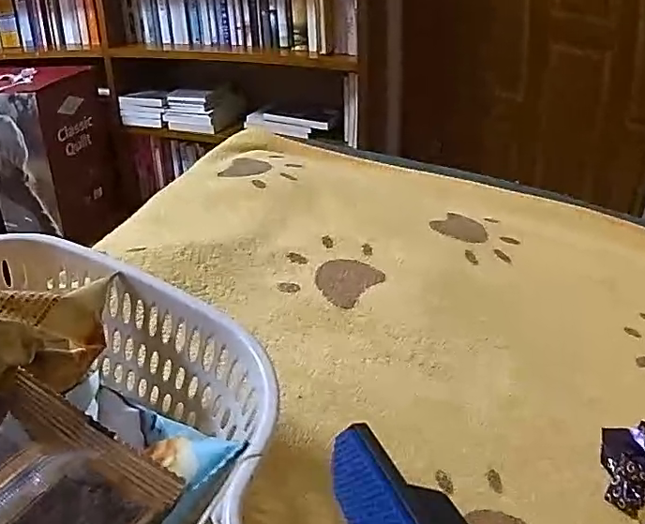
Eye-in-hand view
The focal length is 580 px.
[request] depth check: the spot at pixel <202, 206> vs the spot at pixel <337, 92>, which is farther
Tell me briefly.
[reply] Farther: the spot at pixel <337, 92>
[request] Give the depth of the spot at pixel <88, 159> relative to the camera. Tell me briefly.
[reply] It's roughly 6 ft from the lens.
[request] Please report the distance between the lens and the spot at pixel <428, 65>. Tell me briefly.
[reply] Approximately 5 ft.
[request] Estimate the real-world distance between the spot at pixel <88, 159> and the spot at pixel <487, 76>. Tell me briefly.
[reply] My estimate is 4 ft.
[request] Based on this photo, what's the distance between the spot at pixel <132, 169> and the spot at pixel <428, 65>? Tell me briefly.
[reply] They're about 3 ft apart.
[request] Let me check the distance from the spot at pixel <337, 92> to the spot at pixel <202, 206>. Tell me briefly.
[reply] That's roughly 4 ft.
